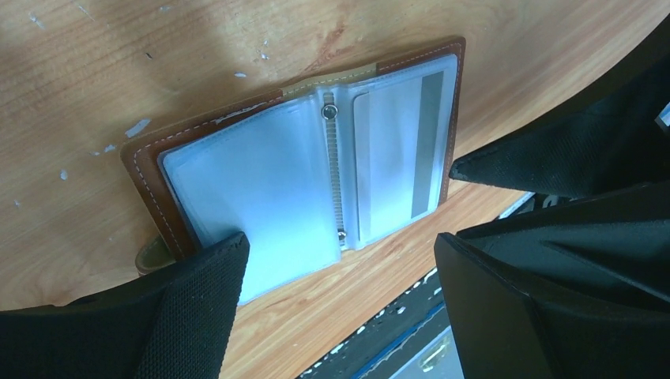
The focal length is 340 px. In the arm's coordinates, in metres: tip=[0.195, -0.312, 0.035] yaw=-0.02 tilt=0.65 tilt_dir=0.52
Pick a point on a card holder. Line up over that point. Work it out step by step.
Card holder: at (310, 170)
Where the gripper would land: (319, 214)
Error right in the image ≈ -0.003 m
Error up in the image ≈ 0.025 m
Image right, in the arm's axes = (cos(yaw), sin(yaw)) = (cos(-0.02), sin(-0.02)) = (1.000, -0.020)
Image up, in the arm's axes = (-sin(yaw), cos(yaw)) = (0.020, 1.000)
Move = error right × image right + error up × image up = -0.003 × (1.000, -0.020) + 0.025 × (0.020, 1.000) = (-0.003, 0.025) m
Target = tip + move = (0.195, -0.312) + (-0.003, 0.025) = (0.192, -0.287) m
Distance to move = √((-0.003)² + 0.025²) = 0.025 m
Lined up already (within 0.02 m)? 0.025 ≥ 0.02, so no
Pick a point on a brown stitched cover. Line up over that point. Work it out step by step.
Brown stitched cover: at (143, 149)
Where the gripper would land: (319, 214)
Error right in the image ≈ -0.063 m
Error up in the image ≈ 0.047 m
Image right, in the arm's axes = (cos(yaw), sin(yaw)) = (cos(-0.02), sin(-0.02)) = (1.000, -0.020)
Image up, in the arm's axes = (-sin(yaw), cos(yaw)) = (0.020, 1.000)
Move = error right × image right + error up × image up = -0.063 × (1.000, -0.020) + 0.047 × (0.020, 1.000) = (-0.062, 0.048) m
Target = tip + move = (0.195, -0.312) + (-0.062, 0.048) = (0.133, -0.264) m
Distance to move = √((-0.062)² + 0.048²) = 0.078 m
Lined up already (within 0.02 m)? 0.078 ≥ 0.02, so no
